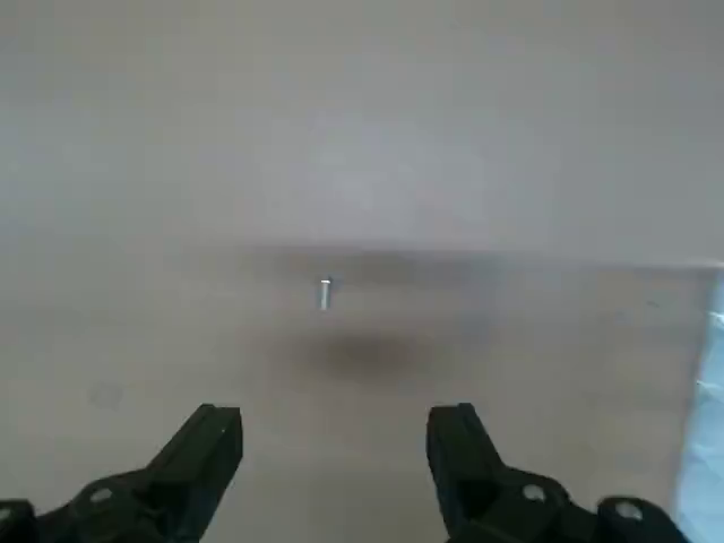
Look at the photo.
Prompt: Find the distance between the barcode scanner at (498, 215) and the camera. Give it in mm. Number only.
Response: not visible

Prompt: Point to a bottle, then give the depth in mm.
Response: not in frame

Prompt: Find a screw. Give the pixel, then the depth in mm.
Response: (326, 294), 382mm

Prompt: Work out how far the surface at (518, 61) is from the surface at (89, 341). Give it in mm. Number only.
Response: 444

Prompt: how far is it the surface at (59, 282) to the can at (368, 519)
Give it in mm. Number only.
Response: no can visible

